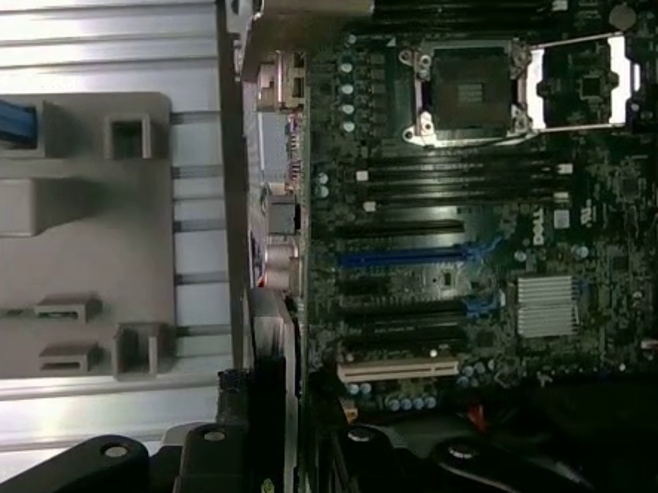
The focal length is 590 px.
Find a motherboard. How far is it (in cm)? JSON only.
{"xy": [477, 249], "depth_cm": 41.8}
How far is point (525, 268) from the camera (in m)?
0.430
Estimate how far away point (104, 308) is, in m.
0.430
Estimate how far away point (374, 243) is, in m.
0.423
